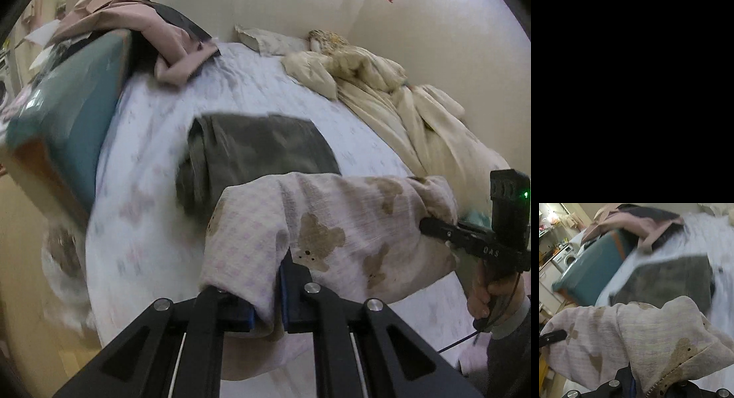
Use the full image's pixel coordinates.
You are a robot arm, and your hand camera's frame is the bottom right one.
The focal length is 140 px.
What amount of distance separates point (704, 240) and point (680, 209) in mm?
787

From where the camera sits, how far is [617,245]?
77.8 cm

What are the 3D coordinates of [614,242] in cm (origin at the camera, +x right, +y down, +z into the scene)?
(-13.3, -34.0, 75.0)

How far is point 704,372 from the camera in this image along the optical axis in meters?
0.07

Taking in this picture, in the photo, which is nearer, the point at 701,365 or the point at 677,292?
the point at 701,365

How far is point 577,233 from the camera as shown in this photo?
8.509 feet

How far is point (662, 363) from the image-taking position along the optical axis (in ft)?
0.25

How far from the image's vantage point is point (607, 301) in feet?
1.88

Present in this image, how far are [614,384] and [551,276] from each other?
2.74m

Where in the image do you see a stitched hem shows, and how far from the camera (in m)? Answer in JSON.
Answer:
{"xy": [671, 371], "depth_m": 0.070}

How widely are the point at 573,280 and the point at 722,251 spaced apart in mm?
618

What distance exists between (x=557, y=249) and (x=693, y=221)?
271.5 centimetres

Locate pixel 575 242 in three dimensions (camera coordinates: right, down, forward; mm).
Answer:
(-554, -544, 1099)

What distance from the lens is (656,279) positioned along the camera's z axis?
384 mm

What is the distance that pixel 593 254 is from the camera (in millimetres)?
615

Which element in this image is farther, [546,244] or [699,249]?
[546,244]

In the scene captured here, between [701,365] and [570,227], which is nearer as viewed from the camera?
[701,365]

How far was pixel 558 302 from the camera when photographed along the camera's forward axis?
7.605 ft
